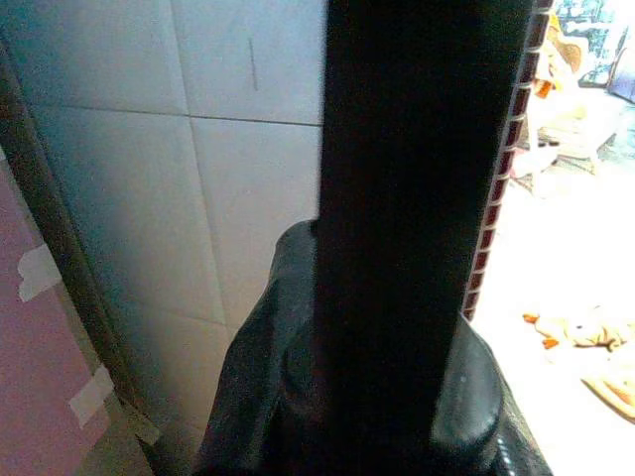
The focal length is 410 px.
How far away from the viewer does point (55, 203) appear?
454 millimetres

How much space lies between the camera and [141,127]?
35.7cm

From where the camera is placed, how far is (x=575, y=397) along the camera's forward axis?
3.031 feet

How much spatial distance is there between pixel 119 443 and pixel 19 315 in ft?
0.662

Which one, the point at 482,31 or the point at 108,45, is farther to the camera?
the point at 108,45

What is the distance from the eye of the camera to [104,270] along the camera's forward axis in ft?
1.581

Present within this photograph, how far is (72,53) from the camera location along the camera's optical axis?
1.126 feet

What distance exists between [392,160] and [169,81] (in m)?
0.320

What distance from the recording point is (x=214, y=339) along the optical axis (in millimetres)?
474

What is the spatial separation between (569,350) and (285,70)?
1.077 metres

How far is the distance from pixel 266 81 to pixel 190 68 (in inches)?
2.55

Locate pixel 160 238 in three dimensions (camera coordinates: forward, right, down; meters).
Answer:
(0.422, -0.164, 0.001)

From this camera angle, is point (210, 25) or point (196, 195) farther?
point (196, 195)

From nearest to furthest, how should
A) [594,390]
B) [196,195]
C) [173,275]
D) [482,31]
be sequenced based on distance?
[482,31]
[196,195]
[173,275]
[594,390]

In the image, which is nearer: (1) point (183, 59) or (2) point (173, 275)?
(1) point (183, 59)

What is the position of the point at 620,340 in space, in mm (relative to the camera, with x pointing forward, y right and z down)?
(1015, 769, 263)

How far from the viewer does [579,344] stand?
1033 millimetres

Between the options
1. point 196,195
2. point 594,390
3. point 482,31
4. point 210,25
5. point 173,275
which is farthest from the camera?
point 594,390

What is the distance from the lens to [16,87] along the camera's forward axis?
385mm

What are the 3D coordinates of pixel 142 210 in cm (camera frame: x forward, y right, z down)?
(41.1, -17.8, -2.7)

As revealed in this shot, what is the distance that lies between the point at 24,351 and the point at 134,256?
0.153 m

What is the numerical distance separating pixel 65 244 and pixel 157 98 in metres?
0.256

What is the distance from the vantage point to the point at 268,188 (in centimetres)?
34.2
